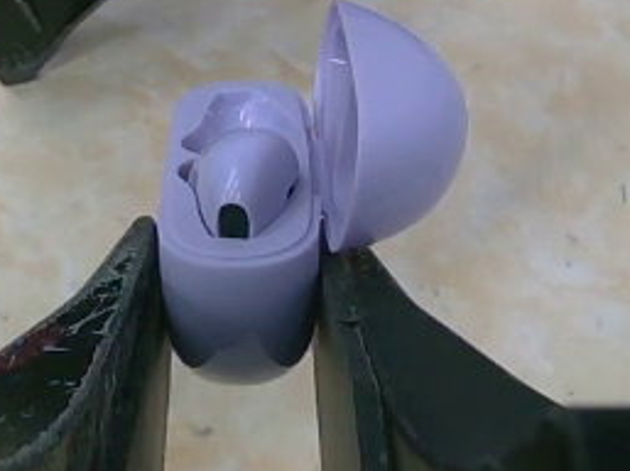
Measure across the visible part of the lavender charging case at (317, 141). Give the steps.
True span ≈ 4.8 cm
Endpoints: (167, 314), (412, 33)
Span in the image = √((412 − 167)² + (314 − 33)²) = 373 px
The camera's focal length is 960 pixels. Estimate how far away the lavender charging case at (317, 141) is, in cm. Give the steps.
Distance = focal length × true span ÷ span in the image = 960 × 4.8 ÷ 373 = 12.4 cm
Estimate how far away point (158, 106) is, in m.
0.368
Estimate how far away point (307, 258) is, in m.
0.116
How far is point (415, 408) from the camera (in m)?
0.079
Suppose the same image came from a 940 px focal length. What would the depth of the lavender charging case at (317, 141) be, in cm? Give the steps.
Distance = focal length × true span ÷ span in the image = 940 × 4.8 ÷ 373 = 12.1 cm
